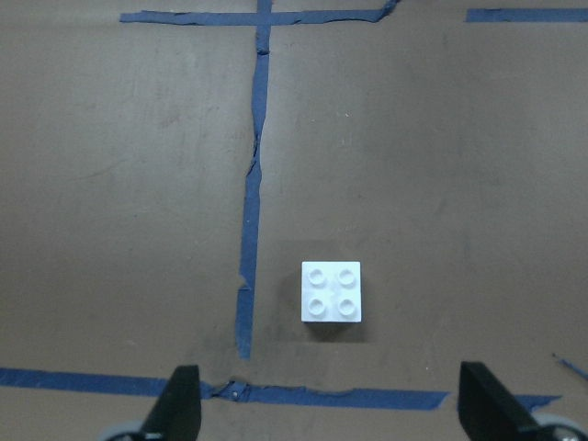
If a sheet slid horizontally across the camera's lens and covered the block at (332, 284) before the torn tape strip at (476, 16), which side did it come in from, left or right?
left

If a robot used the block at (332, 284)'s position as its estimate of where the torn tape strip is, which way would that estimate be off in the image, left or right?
left

